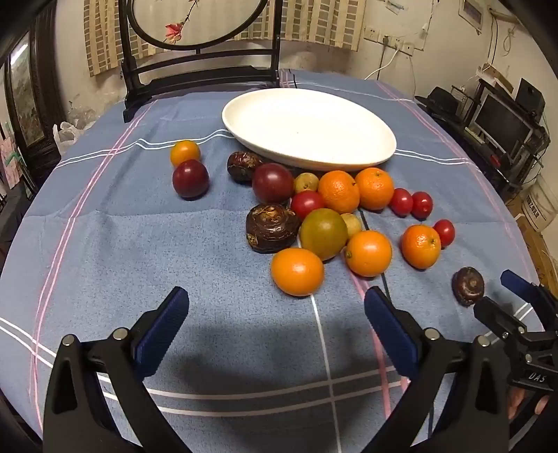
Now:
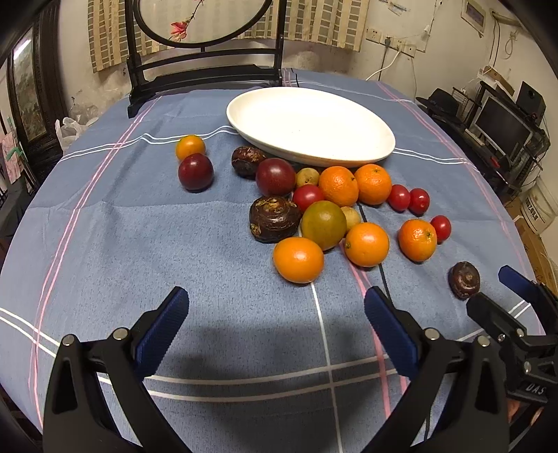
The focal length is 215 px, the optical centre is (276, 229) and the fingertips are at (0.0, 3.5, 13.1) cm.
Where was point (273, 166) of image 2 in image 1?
[270, 171]
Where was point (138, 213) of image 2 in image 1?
[133, 222]
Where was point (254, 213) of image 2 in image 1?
[251, 223]
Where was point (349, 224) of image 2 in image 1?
[351, 232]
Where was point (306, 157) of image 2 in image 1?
[304, 161]
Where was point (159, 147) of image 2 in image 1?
[154, 152]
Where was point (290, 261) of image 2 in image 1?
[289, 273]
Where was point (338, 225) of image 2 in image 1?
[339, 233]
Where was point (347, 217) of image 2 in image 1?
[348, 225]
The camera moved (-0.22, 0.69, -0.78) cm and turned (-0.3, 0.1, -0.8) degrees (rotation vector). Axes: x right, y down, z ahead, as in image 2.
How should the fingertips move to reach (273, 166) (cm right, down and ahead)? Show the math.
Match in image 1: (270, 171)
Lens distortion: small
Corrected for the turn = (270, 171) rotated by (0.3, -0.1, 0.8) degrees = (270, 170)
Shift in y = 170 - 166 = 4 px, too small to triangulate
Depth by eye ≈ 19.3 cm
Right of the camera ≈ -0.3 cm
Down from the camera ≈ -5.9 cm
From the fingertips = (right, down, depth) - fingertips = (-0.3, -5.9, 19.3) - (0.0, 3.5, 13.1) = (-0.3, -9.4, 6.2) cm
Between the fingers? no
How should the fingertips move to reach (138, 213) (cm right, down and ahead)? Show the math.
Match in image 1: (133, 222)
Lens distortion: too large to triangulate
Depth by eye ≈ 19.2 cm
Right of the camera ≈ -14.5 cm
Down from the camera ≈ -1.7 cm
From the fingertips = (right, down, depth) - fingertips = (-14.5, -1.7, 19.2) - (0.0, 3.5, 13.1) = (-14.5, -5.2, 6.1) cm
Between the fingers? no
